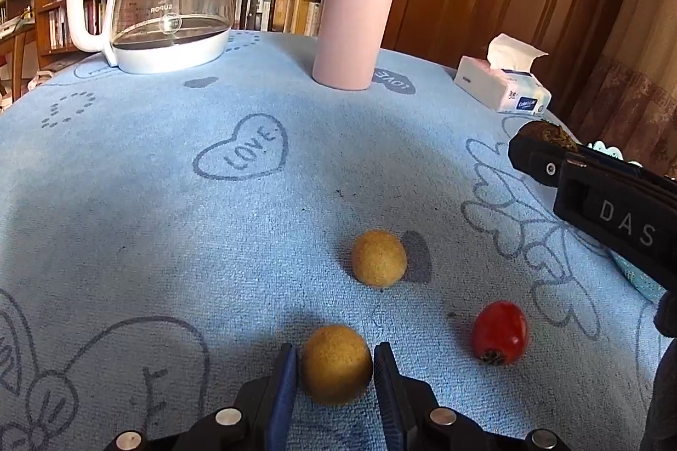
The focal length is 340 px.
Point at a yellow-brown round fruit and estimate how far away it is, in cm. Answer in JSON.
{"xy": [337, 361], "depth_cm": 10.9}
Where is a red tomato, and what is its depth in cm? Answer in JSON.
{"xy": [498, 341], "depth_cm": 12.9}
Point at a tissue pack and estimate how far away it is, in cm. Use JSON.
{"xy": [501, 81], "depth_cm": 34.4}
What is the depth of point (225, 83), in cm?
26.7
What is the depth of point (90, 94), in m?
0.224
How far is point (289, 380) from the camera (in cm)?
10.1
